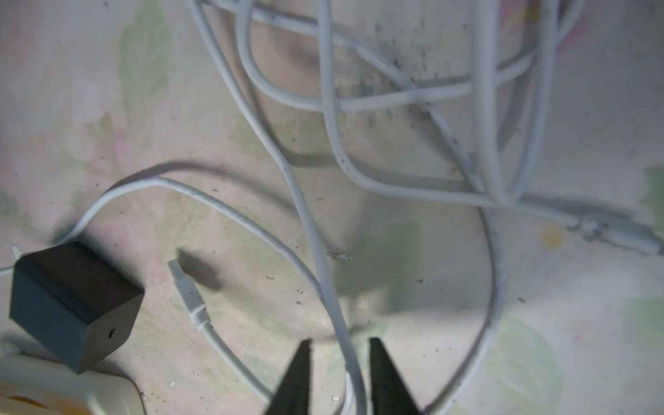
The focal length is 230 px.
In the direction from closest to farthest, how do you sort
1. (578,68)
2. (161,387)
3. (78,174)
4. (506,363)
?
(578,68)
(506,363)
(78,174)
(161,387)

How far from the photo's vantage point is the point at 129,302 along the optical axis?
13.4 cm

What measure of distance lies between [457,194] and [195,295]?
0.445ft

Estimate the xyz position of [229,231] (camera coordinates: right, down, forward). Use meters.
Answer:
(-0.053, 0.008, 0.118)

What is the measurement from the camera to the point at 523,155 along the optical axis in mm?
83

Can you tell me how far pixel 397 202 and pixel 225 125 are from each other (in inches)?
3.27

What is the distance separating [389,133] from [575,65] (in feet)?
0.197

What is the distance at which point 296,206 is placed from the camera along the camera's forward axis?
0.106 meters

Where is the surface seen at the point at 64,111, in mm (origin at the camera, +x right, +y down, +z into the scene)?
(-146, -52, 125)

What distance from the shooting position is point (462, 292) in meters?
0.099

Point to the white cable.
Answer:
(337, 316)

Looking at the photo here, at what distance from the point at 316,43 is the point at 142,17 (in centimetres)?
8.2

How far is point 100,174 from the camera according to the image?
12.9cm

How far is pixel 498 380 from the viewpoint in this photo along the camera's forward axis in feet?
0.341

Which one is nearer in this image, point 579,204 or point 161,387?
point 579,204

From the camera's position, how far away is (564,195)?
83 millimetres

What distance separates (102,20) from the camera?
10.8 centimetres

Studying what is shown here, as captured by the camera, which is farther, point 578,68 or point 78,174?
point 78,174
